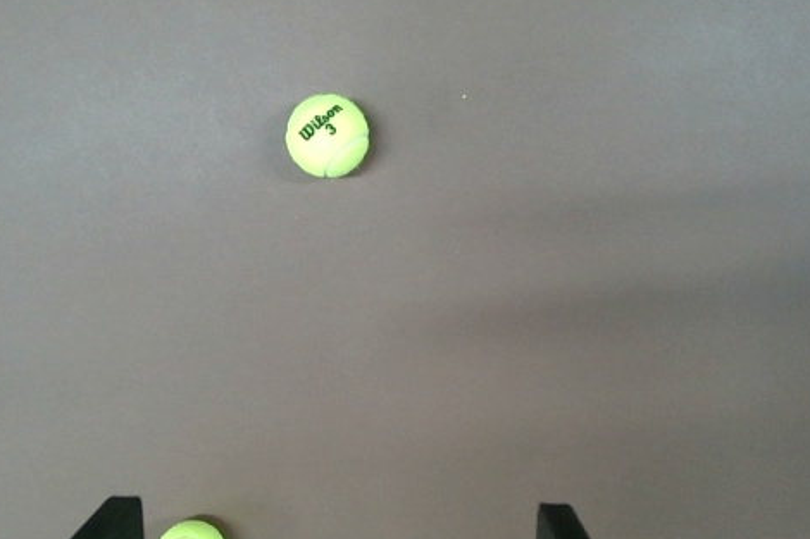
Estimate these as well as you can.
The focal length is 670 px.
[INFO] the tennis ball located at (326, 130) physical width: 2.6 in
